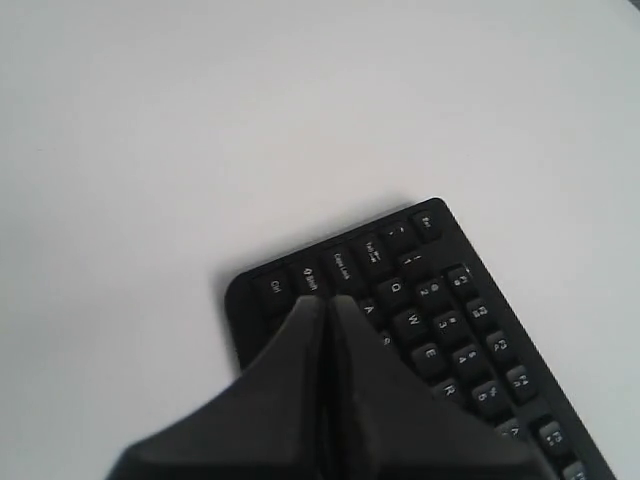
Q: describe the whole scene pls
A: A black keyboard lies at an angle on a plain pale surface, running out of view at the bottom. Dark, blurry gripper fingers come up from the bottom edge and hide some of the keys. The rest of the surface is mostly empty.
Q: Tell me: the keyboard at (x=450, y=331) or the surface at (x=335, y=97), which is nearer the camera?
A: the keyboard at (x=450, y=331)
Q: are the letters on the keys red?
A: No, they're white.
Q: Tell me the distance between the camera and the surface at (x=38, y=76).
A: 323mm
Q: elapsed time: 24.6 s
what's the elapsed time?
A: The elapsed time is 24.6 s.
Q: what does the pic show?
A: A black keyboard on a plain white surface, with the dark gripper partly covering it at the bottom of the view.
